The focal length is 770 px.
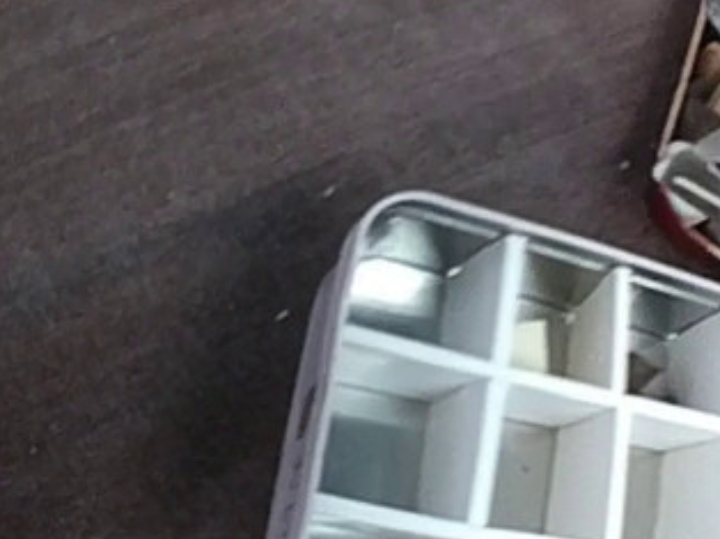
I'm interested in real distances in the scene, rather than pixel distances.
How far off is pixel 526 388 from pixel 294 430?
6.8 centimetres

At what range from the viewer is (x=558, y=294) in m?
0.249

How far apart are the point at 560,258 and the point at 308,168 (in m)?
0.096

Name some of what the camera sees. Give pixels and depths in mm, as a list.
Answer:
- divided box (496, 391): 210 mm

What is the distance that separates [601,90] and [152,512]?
251mm

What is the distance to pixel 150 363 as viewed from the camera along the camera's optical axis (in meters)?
0.238

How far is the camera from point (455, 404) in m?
0.228

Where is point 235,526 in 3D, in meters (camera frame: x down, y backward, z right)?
(0.078, -0.226, -0.039)

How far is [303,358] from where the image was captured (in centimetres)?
24.5

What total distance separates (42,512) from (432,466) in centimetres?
12.2

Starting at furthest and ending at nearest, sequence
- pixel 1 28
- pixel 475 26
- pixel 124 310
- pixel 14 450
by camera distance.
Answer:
pixel 475 26, pixel 1 28, pixel 124 310, pixel 14 450

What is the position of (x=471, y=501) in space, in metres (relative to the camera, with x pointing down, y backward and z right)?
(0.062, -0.198, 0.029)

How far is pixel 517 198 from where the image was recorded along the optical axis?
0.962 ft

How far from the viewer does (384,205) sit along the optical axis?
211mm

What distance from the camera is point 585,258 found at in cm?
23.4

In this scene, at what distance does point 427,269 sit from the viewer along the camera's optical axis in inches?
10.26

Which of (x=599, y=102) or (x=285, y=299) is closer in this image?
(x=285, y=299)

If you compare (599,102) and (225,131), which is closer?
(225,131)
